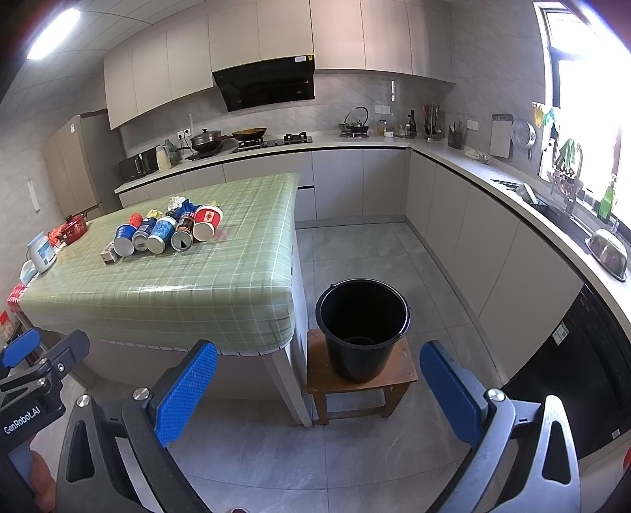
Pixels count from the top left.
Please compare the spot at pixel (168,304) and the spot at pixel (140,365) and say which is nearer to the camera. Answer: the spot at pixel (168,304)
the depth at the spot at pixel (161,147)? No need to be exact. Answer: 1690 mm
Which is at less depth: the spot at pixel (322,190) or the spot at pixel (216,268)? Answer: the spot at pixel (216,268)
